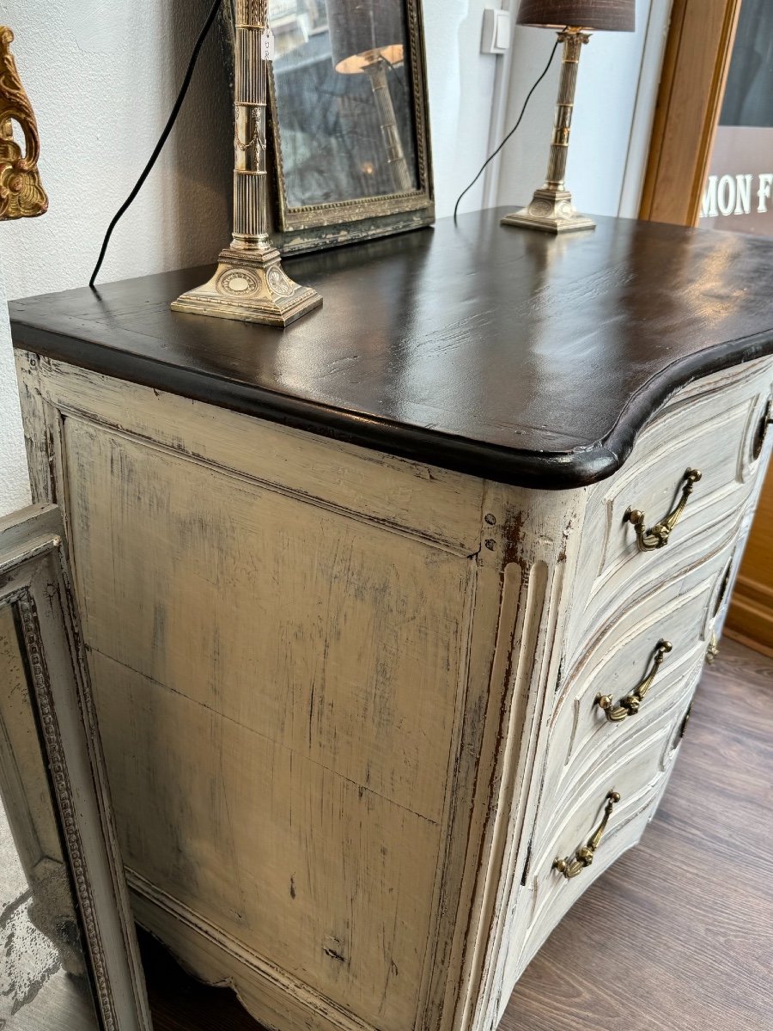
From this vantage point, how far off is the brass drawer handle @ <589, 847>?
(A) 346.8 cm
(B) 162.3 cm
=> (B)
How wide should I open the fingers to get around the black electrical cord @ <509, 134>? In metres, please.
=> 0.005 m.
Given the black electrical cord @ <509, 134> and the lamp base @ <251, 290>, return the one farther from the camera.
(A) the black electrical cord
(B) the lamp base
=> (A)
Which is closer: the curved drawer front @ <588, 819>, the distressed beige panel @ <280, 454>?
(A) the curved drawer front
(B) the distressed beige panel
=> (B)
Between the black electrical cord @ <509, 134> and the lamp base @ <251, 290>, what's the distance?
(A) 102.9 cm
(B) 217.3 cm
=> (A)
